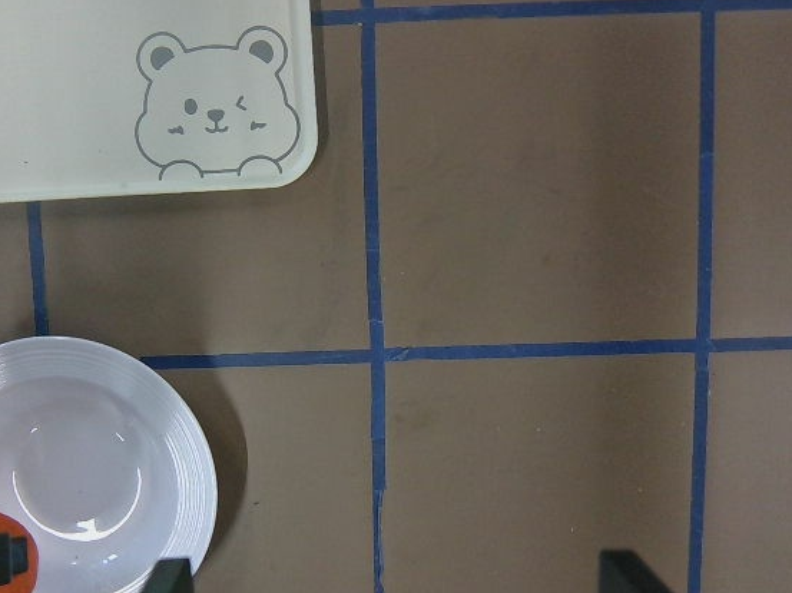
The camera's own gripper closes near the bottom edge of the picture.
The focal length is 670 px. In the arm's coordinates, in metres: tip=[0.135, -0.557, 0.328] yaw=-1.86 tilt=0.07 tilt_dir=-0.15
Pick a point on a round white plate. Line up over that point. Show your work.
Round white plate: at (55, 433)
Spot straight below the gripper: (365, 387)
Gap right in the picture ≈ -0.231 m
Gap up in the picture ≈ -0.028 m
Picture right, in the arm's axes = (cos(yaw), sin(yaw)) = (cos(-1.86), sin(-1.86)) = (-0.285, -0.958)
Picture up, in the arm's axes = (-sin(yaw), cos(yaw)) = (0.958, -0.285)
Move = gap right × picture right + gap up × picture up = -0.231 × (-0.285, -0.958) + (-0.028) × (0.958, -0.285) = (0.039, 0.229) m
New position = tip + move = (0.135, -0.557) + (0.039, 0.229) = (0.174, -0.328) m
Distance to move = √(0.039² + 0.229²) = 0.232 m
Lined up before the move (within 0.02 m)? 0.232 ≥ 0.02, so no
